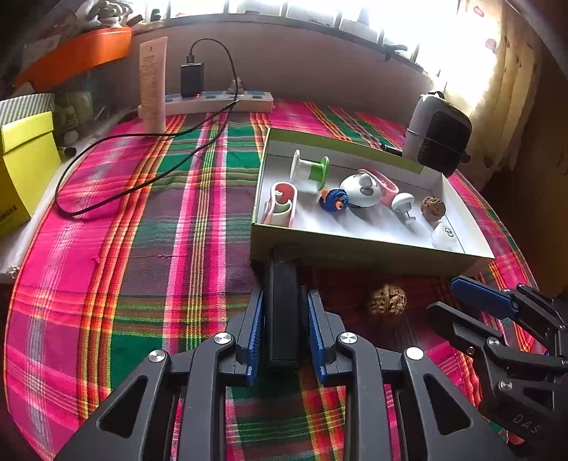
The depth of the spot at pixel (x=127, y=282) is 11.9 cm.
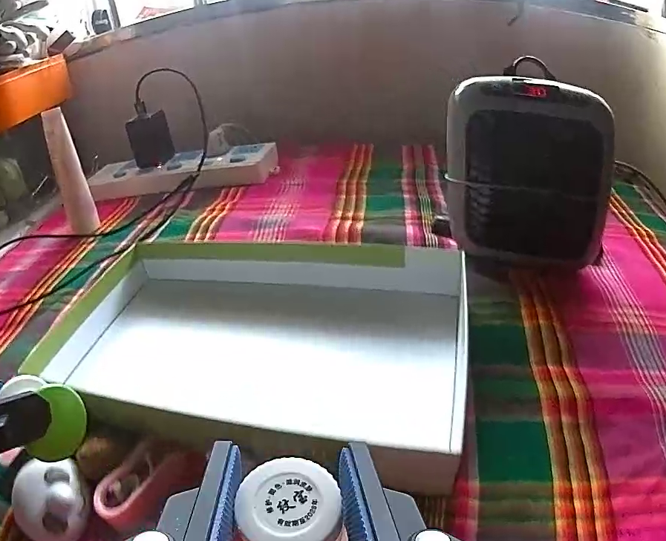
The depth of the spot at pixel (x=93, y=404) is 20.0 cm.
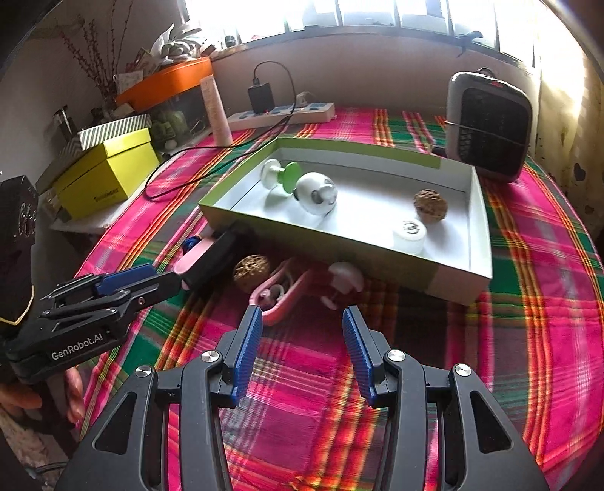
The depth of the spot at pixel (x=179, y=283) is 15.6 cm.
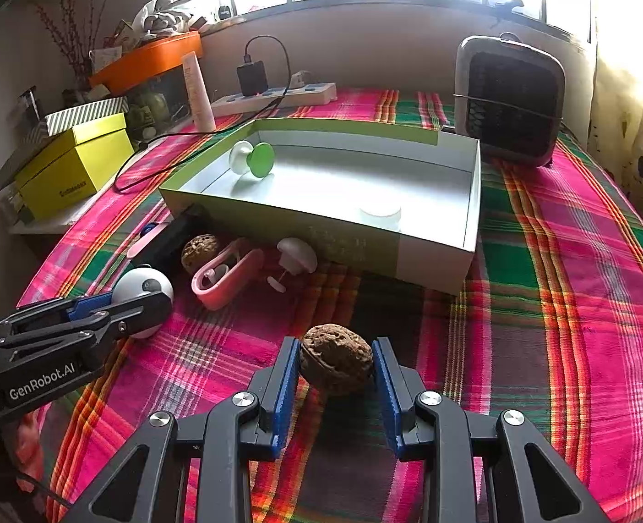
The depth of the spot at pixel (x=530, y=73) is 16.4 cm.
